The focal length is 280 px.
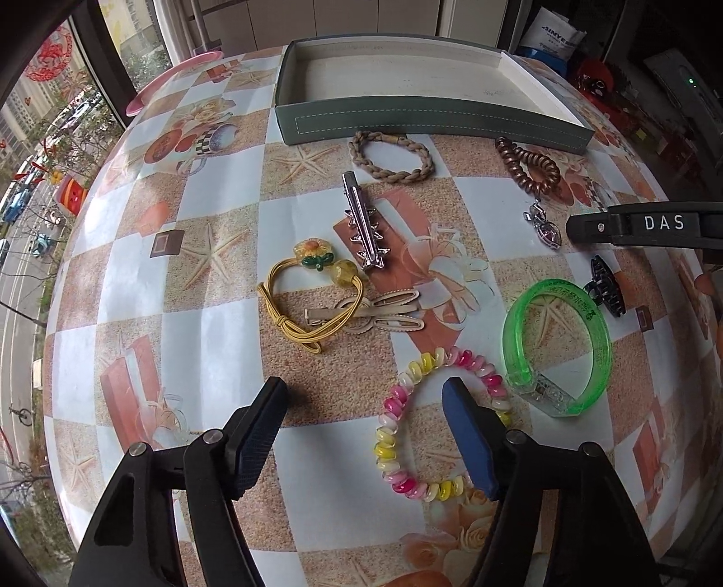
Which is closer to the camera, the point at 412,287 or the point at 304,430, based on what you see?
the point at 304,430

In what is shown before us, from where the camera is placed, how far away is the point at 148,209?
15.4 centimetres

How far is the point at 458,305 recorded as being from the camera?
0.14 m

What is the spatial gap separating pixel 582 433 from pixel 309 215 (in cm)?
20.6

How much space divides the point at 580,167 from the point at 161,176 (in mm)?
379

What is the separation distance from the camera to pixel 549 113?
20.9 centimetres

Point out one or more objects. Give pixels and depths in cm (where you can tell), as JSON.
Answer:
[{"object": "empty green tray", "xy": [429, 122], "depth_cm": 17.2}, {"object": "yellow hair tie", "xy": [312, 312]}, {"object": "pink basin", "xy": [160, 79]}, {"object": "pink-and-yellow coil bracelet", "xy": [407, 483]}, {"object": "green bangle", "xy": [561, 343]}]

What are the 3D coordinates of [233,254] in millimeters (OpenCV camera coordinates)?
(-75, -31, 146)

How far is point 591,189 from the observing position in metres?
0.17

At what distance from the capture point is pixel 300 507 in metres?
0.10

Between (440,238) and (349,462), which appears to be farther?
(440,238)

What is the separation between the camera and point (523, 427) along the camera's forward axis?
0.12m

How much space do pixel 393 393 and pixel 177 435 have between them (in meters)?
0.11

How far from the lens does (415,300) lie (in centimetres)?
13.7

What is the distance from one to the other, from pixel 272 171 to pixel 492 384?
0.19 metres

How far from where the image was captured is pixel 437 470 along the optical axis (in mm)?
110

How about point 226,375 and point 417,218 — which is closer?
point 226,375

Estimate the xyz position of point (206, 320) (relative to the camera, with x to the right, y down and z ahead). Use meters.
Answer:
(-0.084, 0.006, 0.132)
